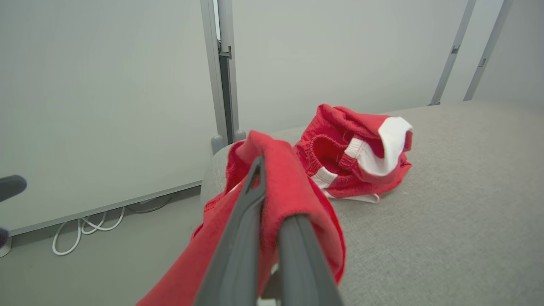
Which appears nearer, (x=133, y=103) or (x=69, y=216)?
(x=133, y=103)

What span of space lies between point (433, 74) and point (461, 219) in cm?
107.4

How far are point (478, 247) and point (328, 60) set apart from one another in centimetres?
66.1

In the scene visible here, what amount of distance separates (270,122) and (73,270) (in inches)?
28.20

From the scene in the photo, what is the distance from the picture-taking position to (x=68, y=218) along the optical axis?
59.3 centimetres

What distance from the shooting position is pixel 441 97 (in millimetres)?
1121

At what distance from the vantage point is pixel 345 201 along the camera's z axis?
25.3 centimetres

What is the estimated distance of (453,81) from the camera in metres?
1.051

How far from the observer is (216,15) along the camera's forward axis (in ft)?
1.727

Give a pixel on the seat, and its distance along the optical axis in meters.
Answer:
[446,212], 0.235 meters

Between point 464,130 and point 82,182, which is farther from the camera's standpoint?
point 82,182

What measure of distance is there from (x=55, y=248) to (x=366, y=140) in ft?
2.858

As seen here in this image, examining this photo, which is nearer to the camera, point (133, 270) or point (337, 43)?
point (133, 270)

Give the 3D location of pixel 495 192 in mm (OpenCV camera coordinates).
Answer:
(301, 55, 261)

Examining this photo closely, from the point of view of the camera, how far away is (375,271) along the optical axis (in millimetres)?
184

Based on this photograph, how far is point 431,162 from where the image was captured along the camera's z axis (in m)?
0.323

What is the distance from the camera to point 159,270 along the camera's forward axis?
1.784ft

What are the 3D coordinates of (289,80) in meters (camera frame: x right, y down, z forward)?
(0.064, -0.238, 0.692)
